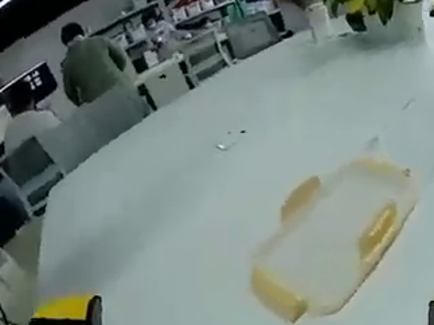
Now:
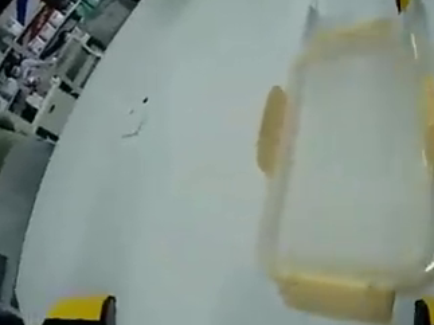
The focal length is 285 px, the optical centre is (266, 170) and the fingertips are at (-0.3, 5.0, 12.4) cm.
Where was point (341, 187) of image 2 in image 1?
[314, 249]
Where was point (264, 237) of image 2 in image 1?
[258, 253]
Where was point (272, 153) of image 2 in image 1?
[288, 215]
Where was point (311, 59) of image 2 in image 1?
[351, 171]
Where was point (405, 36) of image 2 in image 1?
[413, 187]
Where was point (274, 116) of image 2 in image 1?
[302, 195]
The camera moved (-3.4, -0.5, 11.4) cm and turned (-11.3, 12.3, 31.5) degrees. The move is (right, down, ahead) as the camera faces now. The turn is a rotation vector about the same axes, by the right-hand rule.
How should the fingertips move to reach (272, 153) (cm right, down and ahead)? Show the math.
In image 1: (288, 215)
Lens distortion: small
Corrected for the turn = (288, 215) rotated by (11.3, -12.3, -31.5) degrees = (235, 160)
Disparity in x = 235 − 272 = -37 px
Pixels from centre = 235 − 266 = -31 px
Depth = (focal length × move right − pixels from centre × move ahead) / disparity = (285 × (-3.4) − (-31) × 11.4) / (-37) = (-969 − (-353.4)) / (-37) = -615.6 / (-37) = 16.6 cm
Right of the camera = (x − centre x) × depth / focal length = (272 − 266) × 16.6 / 285 = 0.3 cm
Down from the camera = (y − centre y) × depth / focal length = (153 − 170) × 16.6 / 285 = -1.0 cm
Offset = (right, down, depth) − fingertips = (0.3, -1.0, 16.6) − (-0.3, 5.0, 12.4) = (0.6, -6.0, 4.2) cm
If I closed now, would that point be between the fingertips? no
